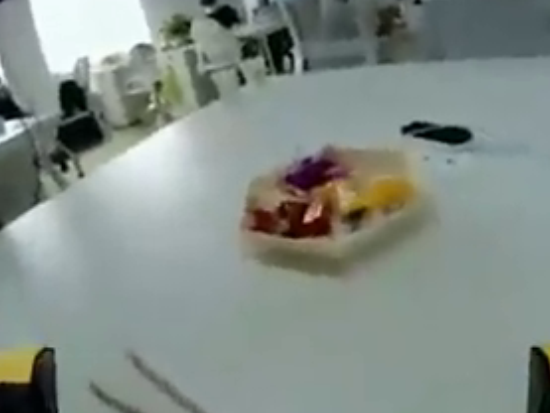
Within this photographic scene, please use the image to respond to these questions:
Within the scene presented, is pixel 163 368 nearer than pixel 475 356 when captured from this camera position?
No

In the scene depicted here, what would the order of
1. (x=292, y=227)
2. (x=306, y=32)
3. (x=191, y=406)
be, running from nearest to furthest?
(x=191, y=406), (x=292, y=227), (x=306, y=32)

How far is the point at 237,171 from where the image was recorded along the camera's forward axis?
0.659 metres

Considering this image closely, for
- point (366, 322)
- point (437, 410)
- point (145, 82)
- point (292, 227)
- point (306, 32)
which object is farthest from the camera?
point (145, 82)

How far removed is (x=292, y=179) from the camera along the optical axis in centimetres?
53.1

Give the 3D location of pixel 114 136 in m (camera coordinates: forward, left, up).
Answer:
(4.500, 1.840, 0.766)

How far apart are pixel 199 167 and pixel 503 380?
589mm

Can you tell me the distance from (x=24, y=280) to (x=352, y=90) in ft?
2.509

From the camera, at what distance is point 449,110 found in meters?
0.665

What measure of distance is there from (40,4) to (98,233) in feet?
16.690

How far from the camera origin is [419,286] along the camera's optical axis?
337 mm

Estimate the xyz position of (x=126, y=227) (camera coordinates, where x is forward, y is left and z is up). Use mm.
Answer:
(580, 214, -34)

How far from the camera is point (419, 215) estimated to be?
42.5 cm

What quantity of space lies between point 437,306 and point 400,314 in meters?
0.031

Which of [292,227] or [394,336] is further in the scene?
[292,227]

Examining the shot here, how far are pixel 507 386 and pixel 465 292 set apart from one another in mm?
99

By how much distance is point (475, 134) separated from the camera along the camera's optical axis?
557 mm

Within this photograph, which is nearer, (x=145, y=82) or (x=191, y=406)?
(x=191, y=406)

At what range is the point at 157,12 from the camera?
539.5cm

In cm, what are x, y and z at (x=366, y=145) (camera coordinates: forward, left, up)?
(62.4, -13.9, 9.1)

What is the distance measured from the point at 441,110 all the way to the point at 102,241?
0.588 m

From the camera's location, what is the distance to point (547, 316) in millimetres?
260

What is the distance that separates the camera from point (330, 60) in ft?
7.408
